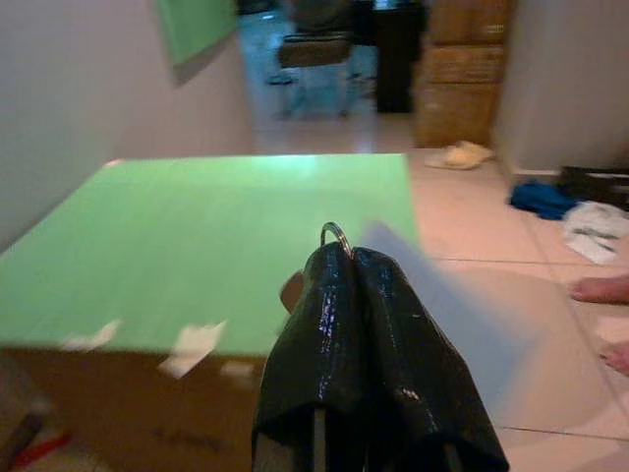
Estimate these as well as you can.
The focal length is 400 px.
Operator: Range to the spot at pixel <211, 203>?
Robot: About 66.1 cm.
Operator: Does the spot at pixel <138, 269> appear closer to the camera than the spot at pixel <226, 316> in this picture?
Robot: No
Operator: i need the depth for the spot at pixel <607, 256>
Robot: Around 117.6 cm.
